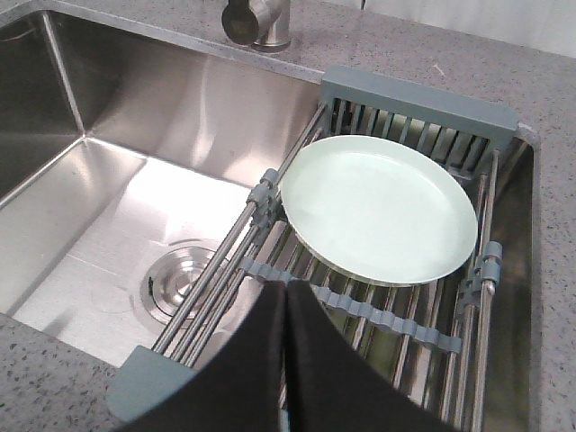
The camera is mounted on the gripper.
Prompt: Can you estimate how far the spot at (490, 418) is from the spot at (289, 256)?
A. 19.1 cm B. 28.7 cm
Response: A.

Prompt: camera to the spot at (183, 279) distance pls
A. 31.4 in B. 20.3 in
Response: B.

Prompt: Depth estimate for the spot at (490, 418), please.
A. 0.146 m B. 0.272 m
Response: B.

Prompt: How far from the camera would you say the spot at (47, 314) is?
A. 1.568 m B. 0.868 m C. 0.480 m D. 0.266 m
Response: C.

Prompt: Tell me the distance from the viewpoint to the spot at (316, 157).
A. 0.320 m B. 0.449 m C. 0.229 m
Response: B.

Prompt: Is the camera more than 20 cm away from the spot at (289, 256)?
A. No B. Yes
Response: B.

